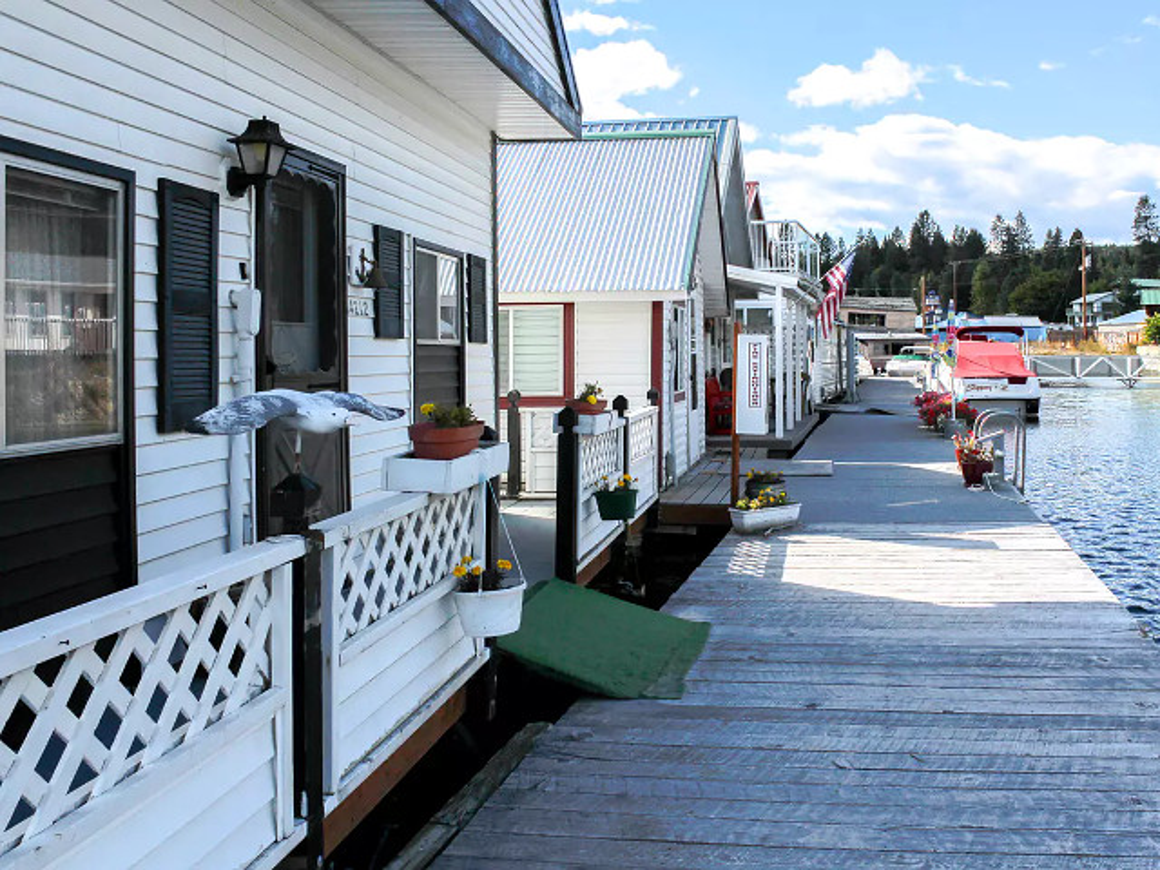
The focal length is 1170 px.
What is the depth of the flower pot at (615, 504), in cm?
865.6
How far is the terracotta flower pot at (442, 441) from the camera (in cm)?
476.6
